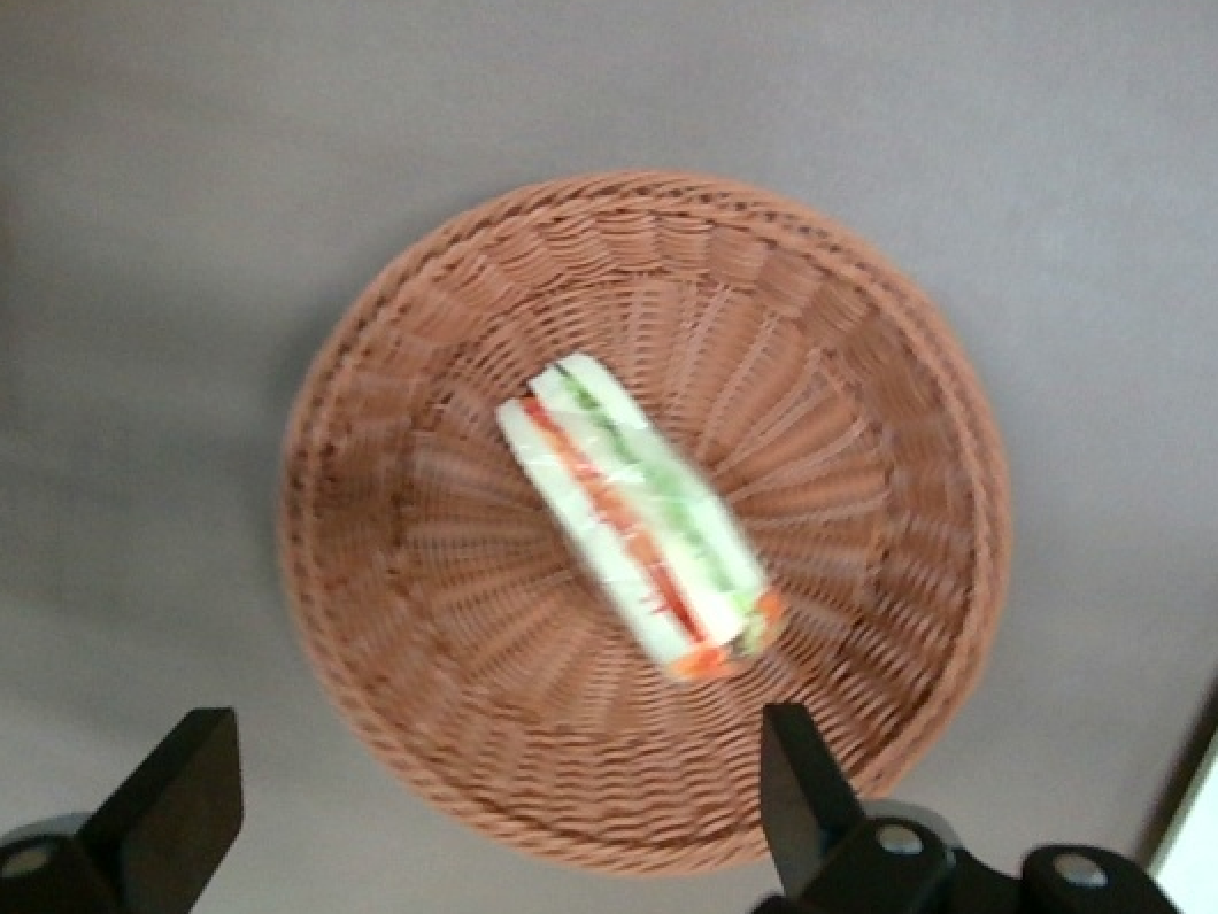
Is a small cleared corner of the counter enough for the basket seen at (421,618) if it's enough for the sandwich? no
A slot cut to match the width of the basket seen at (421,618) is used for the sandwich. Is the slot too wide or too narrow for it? too wide
